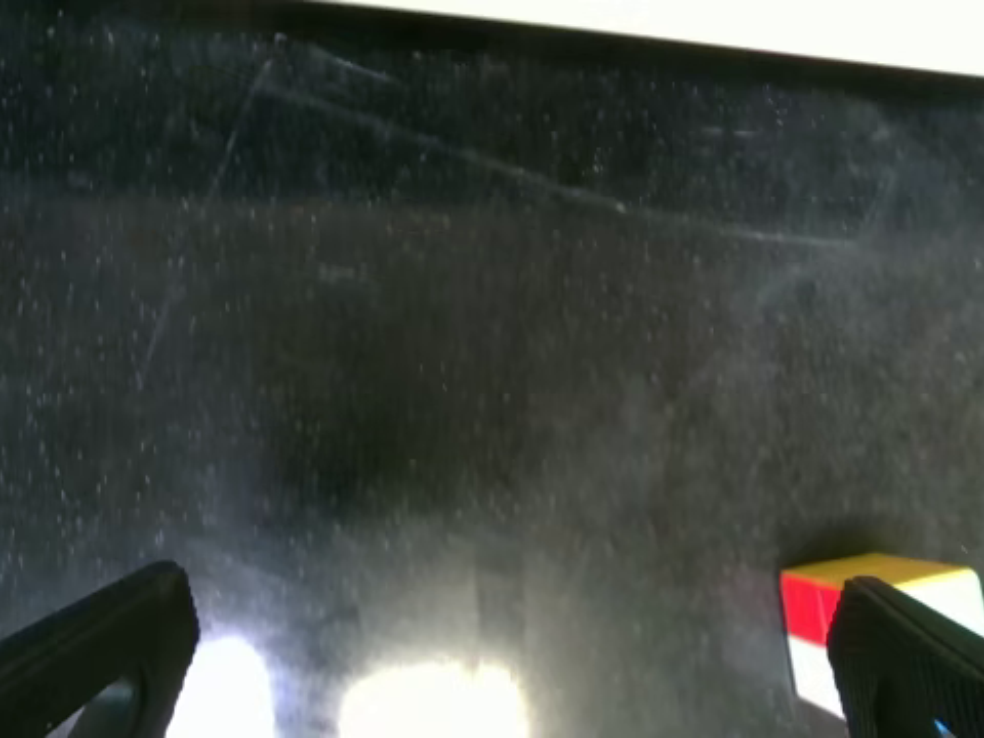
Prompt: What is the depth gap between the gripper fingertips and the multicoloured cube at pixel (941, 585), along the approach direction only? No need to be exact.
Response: 11 centimetres.

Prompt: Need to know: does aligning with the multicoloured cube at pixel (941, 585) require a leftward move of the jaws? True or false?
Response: False.

